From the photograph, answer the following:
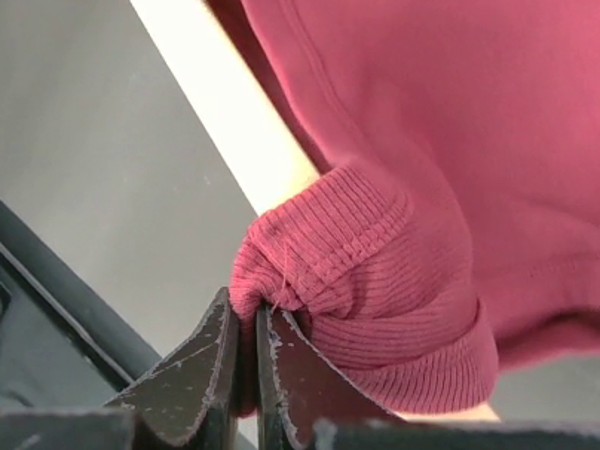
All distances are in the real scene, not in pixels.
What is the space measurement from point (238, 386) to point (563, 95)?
229mm

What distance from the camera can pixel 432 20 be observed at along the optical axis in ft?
0.90

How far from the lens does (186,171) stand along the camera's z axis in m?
0.36

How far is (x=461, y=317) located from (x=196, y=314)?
22.5 cm

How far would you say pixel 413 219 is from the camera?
14.2 cm

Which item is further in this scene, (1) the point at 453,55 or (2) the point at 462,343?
(1) the point at 453,55

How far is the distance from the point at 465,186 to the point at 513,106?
4.2 cm

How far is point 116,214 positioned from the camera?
1.243ft

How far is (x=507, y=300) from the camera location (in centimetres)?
25.7

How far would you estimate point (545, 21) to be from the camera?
0.864 ft

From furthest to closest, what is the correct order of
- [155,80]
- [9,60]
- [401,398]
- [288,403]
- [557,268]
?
1. [9,60]
2. [155,80]
3. [557,268]
4. [401,398]
5. [288,403]

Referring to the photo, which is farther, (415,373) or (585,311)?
(585,311)

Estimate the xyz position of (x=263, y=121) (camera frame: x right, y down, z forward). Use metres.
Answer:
(-0.010, -0.027, 0.151)

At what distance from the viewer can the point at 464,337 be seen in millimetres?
158

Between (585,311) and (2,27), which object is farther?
(2,27)

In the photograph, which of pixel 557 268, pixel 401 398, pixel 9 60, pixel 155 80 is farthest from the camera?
pixel 9 60

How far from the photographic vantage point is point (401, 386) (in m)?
0.15

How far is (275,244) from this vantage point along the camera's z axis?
0.426 ft

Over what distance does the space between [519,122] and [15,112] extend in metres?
0.35

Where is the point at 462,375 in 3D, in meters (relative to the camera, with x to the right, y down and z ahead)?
(0.043, 0.040, 0.158)

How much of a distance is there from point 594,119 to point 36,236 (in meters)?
0.36

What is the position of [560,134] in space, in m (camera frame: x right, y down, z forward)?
(0.113, -0.040, 0.259)

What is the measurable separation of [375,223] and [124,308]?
280mm
